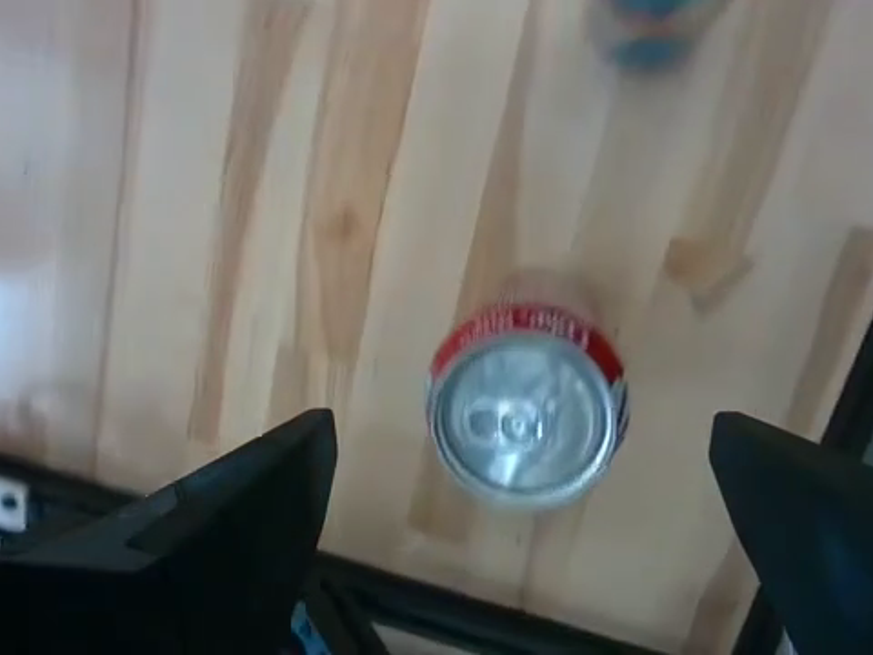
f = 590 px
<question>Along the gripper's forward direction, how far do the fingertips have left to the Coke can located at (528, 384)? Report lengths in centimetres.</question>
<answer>6</answer>
